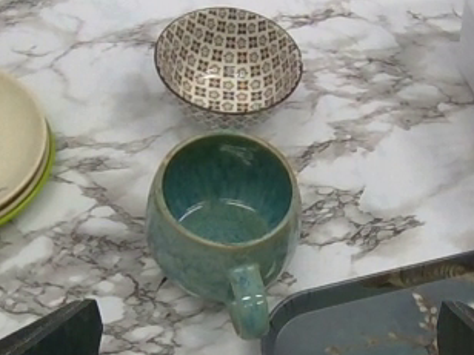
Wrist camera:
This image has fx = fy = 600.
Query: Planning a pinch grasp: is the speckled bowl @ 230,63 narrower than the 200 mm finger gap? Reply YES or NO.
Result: YES
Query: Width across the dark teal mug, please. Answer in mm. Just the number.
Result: 96
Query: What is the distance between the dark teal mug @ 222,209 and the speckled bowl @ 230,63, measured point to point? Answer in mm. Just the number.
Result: 148
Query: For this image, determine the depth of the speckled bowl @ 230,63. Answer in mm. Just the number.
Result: 527
